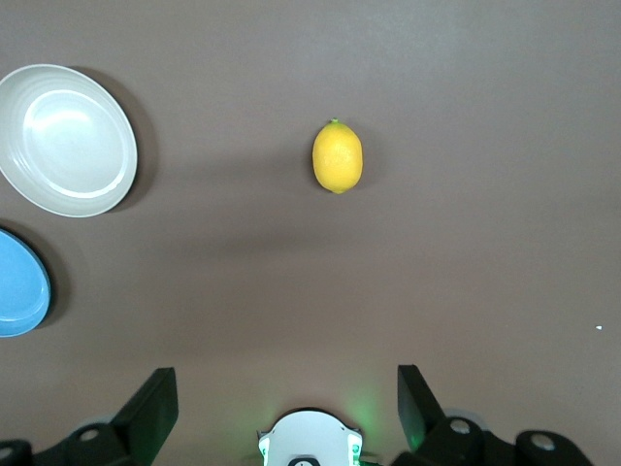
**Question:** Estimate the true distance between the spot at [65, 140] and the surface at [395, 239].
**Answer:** 48.3 centimeters.

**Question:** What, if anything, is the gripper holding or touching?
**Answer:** The gripper is not holding or touching anything.

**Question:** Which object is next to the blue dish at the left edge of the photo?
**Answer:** A white plate

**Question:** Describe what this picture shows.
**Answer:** A yellow lemon, a white plate and a partly visible blue dish lie on a plain grey-brown surface, with black gripper parts and a white rounded part with green lights at the bottom edge.

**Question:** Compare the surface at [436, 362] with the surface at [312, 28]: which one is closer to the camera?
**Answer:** The surface at [312, 28].

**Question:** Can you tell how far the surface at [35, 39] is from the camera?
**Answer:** 47.5 centimeters.

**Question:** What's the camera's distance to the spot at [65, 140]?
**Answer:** 51.2 centimeters.

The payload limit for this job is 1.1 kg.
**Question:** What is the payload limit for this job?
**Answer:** 1.1 kg

